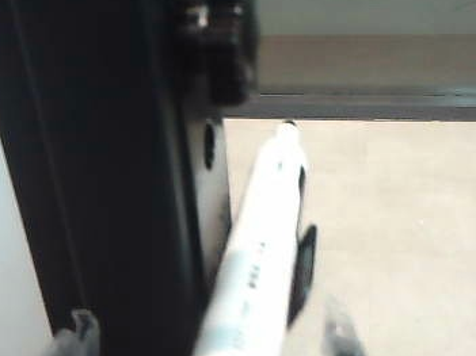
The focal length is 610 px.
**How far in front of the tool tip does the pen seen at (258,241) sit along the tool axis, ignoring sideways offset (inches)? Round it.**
About 1 inch along the axis.

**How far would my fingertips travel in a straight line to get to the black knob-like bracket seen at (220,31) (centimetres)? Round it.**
That's about 5 centimetres.

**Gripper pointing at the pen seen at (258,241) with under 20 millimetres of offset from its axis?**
yes

